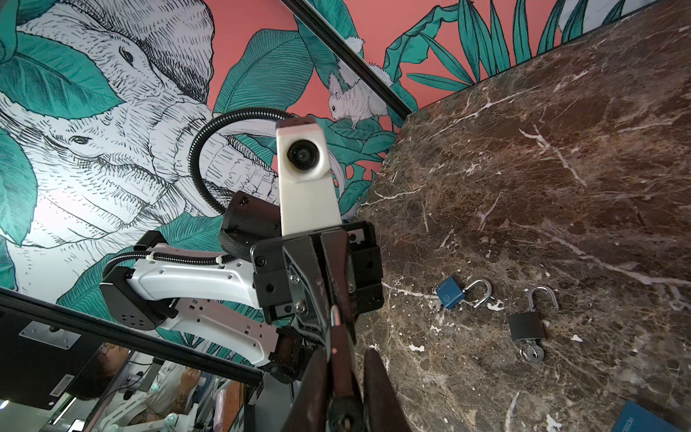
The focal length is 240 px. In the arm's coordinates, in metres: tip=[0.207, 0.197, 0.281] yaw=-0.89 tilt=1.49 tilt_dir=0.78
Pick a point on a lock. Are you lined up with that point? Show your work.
Lock: pixel (526, 329)
Where the gripper would land if lowered vertically: below the image
Gap right in the image ≈ 0.021 m
Gap up in the image ≈ 0.113 m
Image right, in the arm's axes = (cos(yaw), sin(yaw)) = (cos(-0.89), sin(-0.89)) = (0.629, -0.777)
Image up, in the arm's axes = (-sin(yaw), cos(yaw)) = (0.777, 0.629)
Move = gap right × image right + gap up × image up = 0.021 × (0.629, -0.777) + 0.113 × (0.777, 0.629) = (0.101, 0.055) m
Target = tip + move = (0.207, 0.197) + (0.101, 0.055) = (0.308, 0.252) m
Distance to move = √(0.101² + 0.055²) = 0.115 m
Lined up (within 0.02 m)? 0.115 ≥ 0.02, so no
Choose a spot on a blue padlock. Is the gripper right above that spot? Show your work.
Blue padlock: pixel (450, 293)
Where the gripper would land if lowered vertically: below the image
Gap right in the image ≈ -0.041 m
Gap up in the image ≈ 0.202 m
Image right, in the arm's axes = (cos(yaw), sin(yaw)) = (cos(-0.89), sin(-0.89)) = (0.629, -0.777)
Image up, in the arm's axes = (-sin(yaw), cos(yaw)) = (0.777, 0.629)
Move = gap right × image right + gap up × image up = -0.041 × (0.629, -0.777) + 0.202 × (0.777, 0.629) = (0.131, 0.159) m
Target = tip + move = (0.207, 0.197) + (0.131, 0.159) = (0.338, 0.356) m
Distance to move = √(0.131² + 0.159²) = 0.206 m
Lined up (within 0.02 m)? 0.206 ≥ 0.02, so no
